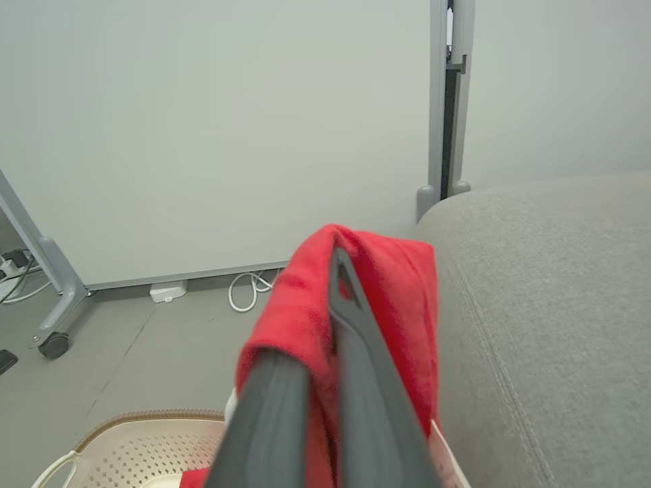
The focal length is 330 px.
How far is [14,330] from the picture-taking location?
0.905 m

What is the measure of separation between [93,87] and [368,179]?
0.579 metres

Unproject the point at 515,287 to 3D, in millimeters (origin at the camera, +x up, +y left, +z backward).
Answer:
(-39, -172, -298)

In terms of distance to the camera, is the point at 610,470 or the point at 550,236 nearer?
the point at 610,470

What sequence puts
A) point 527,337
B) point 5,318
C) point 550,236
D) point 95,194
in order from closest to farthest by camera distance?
point 527,337 → point 550,236 → point 95,194 → point 5,318

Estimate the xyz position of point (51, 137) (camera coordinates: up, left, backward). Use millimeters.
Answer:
(225, 578, -677)

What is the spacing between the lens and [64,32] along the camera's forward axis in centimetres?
57.3

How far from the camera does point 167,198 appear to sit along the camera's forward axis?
0.756 meters

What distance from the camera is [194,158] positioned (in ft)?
2.313

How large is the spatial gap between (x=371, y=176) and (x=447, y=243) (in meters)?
0.365

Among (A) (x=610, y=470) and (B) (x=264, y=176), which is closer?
(A) (x=610, y=470)

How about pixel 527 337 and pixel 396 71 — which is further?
pixel 396 71

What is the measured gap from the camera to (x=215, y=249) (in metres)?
0.836

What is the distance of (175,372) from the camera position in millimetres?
709

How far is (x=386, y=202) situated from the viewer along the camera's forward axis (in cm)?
76.8

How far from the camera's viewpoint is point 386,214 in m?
0.784

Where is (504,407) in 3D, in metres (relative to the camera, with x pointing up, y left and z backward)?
(-0.117, -0.128, -0.233)

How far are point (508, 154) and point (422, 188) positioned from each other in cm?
19.2

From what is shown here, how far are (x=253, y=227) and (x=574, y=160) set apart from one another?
2.419 ft

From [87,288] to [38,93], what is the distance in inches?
20.22

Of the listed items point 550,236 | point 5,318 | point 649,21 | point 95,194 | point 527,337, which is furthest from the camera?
point 5,318

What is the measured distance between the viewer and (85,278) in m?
0.888

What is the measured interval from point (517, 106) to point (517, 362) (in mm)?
590
